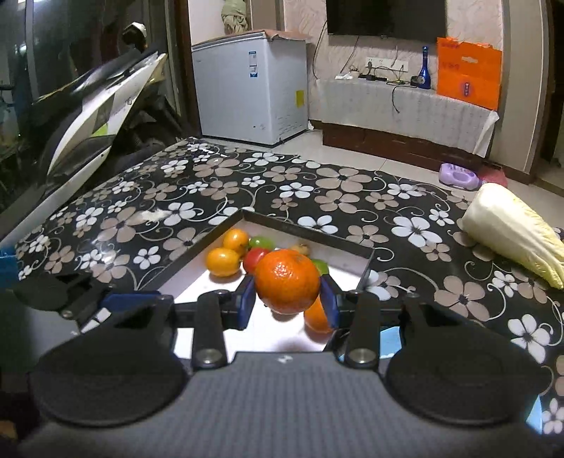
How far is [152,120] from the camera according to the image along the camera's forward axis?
1237mm

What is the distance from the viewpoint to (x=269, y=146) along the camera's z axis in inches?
77.31

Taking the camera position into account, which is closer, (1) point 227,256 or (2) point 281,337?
(2) point 281,337

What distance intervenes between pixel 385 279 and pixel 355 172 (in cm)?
28.2

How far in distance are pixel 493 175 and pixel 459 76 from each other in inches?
28.98

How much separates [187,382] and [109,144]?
3.951 ft

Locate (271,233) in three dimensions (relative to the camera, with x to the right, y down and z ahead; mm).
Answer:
(-17, 20, 317)

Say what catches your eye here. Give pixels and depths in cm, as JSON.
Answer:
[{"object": "white freezer", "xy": [250, 85], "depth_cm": 171.9}, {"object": "black-rimmed tray", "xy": [307, 231], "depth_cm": 29.2}, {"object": "orange mandarin", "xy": [287, 281], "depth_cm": 12.9}, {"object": "scooter", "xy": [88, 116], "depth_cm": 79.0}]

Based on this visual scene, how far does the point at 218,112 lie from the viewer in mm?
2028

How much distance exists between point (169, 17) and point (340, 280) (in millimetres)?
2531

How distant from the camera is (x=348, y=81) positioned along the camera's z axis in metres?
1.58

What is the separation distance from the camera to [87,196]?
1.612ft

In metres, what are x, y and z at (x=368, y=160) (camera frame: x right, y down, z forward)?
(0.547, -0.377, 1.672)

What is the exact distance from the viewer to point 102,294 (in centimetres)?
15.2

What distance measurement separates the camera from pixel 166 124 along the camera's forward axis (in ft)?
4.24

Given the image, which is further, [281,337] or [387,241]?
[387,241]

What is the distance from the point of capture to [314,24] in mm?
1757

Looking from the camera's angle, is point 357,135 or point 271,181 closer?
point 271,181
